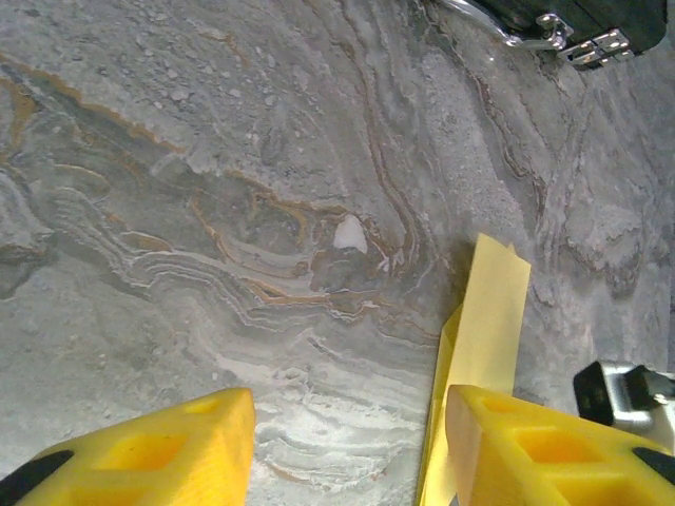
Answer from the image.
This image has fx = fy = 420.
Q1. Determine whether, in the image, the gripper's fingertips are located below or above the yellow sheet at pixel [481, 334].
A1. below

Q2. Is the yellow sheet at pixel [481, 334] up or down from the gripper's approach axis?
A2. down

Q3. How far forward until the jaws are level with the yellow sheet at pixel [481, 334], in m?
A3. 0.148

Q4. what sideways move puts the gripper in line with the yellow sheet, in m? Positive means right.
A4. 0.085

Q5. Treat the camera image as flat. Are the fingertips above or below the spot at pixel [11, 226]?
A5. below

